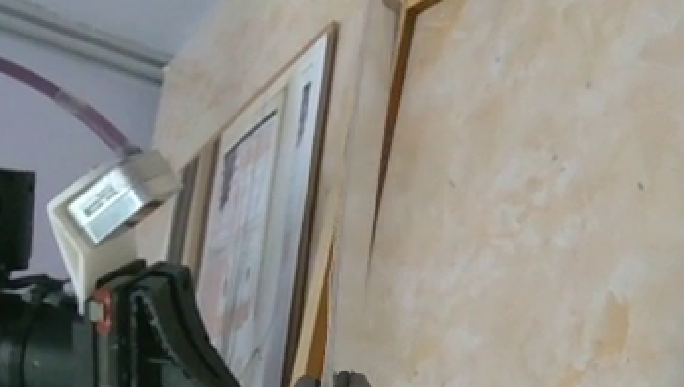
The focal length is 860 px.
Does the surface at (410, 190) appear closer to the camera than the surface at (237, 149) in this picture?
yes
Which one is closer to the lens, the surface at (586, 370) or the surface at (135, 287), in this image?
surface at (586, 370)
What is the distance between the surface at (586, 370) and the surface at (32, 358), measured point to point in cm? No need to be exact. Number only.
27
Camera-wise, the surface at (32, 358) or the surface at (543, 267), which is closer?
surface at (543, 267)
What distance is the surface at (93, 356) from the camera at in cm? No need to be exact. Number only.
40
